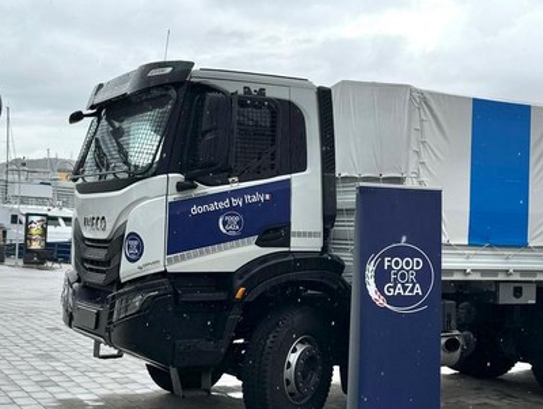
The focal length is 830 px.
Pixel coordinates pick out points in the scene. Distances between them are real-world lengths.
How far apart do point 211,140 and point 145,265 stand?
1.16 meters

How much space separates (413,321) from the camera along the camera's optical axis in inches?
284

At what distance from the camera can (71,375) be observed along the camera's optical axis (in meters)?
10.0

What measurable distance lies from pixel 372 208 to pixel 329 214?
595 millimetres

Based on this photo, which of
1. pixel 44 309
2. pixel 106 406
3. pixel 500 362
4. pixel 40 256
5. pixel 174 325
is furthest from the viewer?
pixel 40 256

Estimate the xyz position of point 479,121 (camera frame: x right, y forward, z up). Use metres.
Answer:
(2.01, 7.87, 0.80)

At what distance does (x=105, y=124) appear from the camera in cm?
802

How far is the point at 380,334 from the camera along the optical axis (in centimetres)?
709

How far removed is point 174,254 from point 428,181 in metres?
2.39

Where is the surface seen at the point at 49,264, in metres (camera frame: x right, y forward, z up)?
(-9.40, 36.20, -2.55)

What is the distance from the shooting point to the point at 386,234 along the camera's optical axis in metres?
7.07

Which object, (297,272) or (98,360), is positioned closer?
(297,272)

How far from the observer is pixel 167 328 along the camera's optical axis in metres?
6.88

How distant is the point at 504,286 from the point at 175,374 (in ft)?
11.2

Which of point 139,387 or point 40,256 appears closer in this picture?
point 139,387

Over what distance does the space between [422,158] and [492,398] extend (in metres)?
3.43

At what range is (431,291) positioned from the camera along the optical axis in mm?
7268

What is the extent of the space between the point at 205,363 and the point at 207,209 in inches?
50.5

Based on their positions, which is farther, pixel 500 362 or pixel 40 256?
pixel 40 256

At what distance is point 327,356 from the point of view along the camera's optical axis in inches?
293

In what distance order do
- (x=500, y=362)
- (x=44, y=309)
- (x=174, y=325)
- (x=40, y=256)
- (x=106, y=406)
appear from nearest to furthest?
(x=174, y=325), (x=106, y=406), (x=500, y=362), (x=44, y=309), (x=40, y=256)

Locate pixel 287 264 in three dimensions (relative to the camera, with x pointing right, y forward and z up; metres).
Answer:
(0.14, 7.23, -0.52)

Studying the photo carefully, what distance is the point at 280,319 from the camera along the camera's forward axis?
7.18 meters
